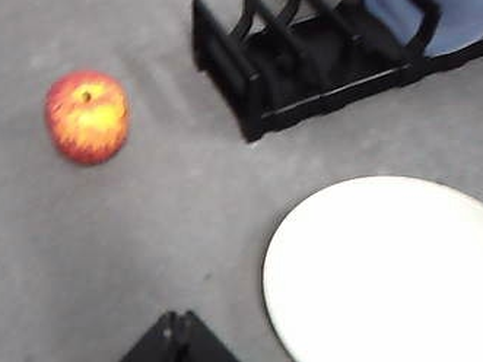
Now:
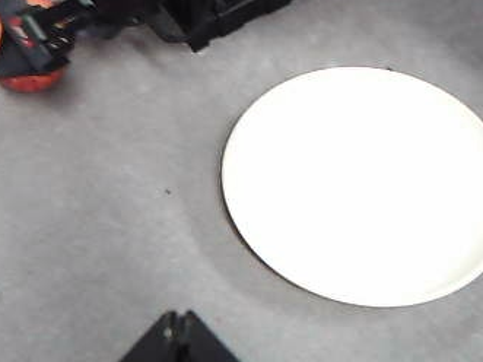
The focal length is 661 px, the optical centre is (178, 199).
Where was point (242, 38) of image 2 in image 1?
[295, 136]
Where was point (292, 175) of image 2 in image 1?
[334, 277]
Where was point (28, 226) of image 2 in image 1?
[68, 295]
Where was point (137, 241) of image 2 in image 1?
hidden
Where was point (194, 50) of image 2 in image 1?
[248, 141]
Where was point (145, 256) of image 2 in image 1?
hidden
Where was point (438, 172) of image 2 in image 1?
[482, 293]
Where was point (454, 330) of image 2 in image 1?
out of view
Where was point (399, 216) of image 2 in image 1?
[439, 333]
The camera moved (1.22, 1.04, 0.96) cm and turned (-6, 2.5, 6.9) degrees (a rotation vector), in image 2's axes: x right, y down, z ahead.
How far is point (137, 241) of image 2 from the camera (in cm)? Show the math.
In image 1: hidden, so can't triangulate
Estimated depth ≈ 48.4 cm
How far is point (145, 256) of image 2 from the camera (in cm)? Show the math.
In image 1: hidden, so can't triangulate
Estimated depth ≈ 47.7 cm
